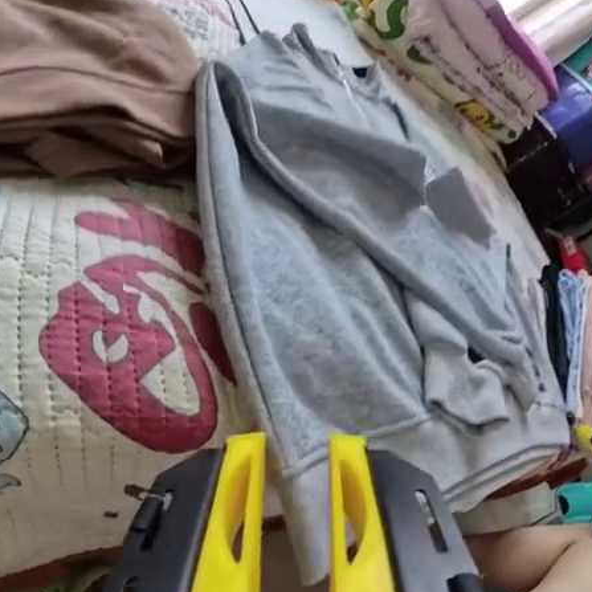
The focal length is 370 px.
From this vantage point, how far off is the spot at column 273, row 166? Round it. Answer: approx. 37 cm
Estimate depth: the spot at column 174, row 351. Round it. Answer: approx. 24 cm
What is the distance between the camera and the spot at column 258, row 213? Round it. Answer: approx. 34 cm
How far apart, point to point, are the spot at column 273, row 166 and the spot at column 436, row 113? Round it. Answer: approx. 141 cm
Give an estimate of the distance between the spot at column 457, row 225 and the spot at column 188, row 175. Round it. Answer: approx. 51 cm
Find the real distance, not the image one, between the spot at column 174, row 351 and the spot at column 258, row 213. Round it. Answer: approx. 15 cm
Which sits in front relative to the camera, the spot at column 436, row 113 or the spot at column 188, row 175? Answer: the spot at column 188, row 175
